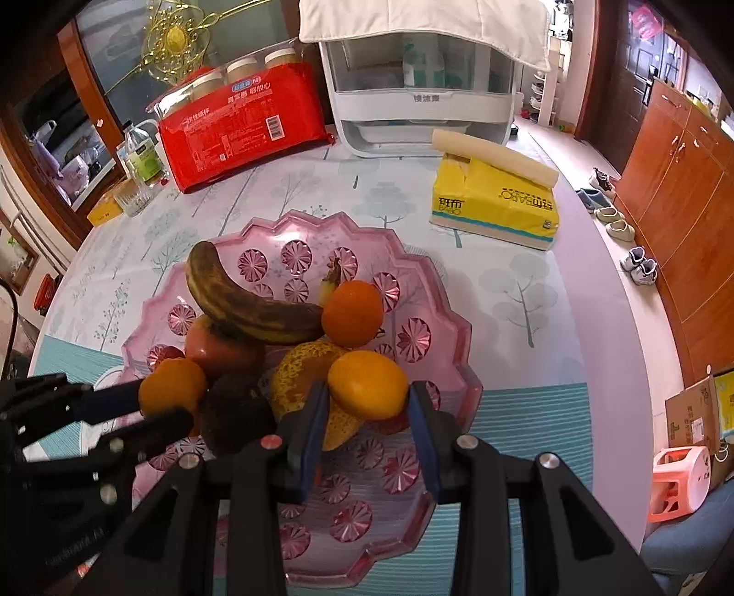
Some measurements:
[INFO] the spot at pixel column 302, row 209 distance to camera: 33 cm
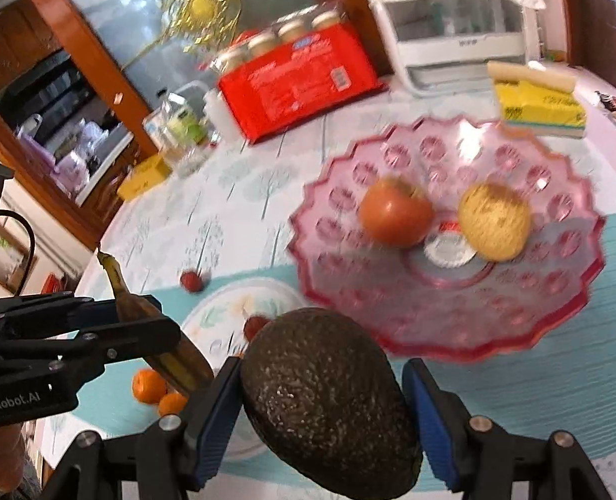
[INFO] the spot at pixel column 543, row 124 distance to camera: 30 cm
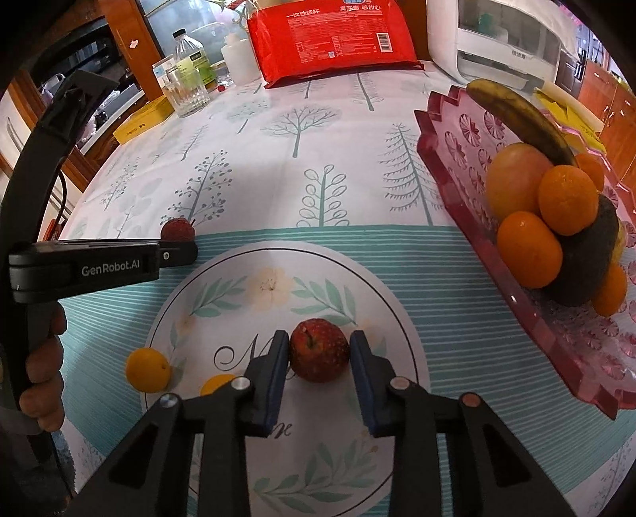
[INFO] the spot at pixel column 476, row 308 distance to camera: 13 cm
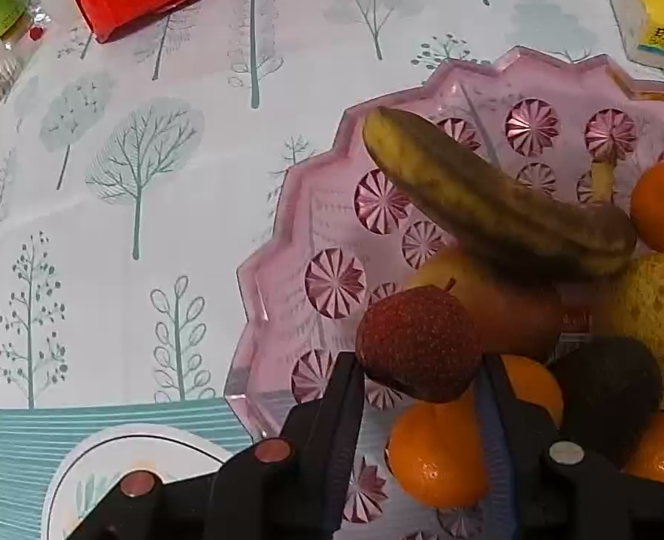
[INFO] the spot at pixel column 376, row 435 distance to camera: 18 cm
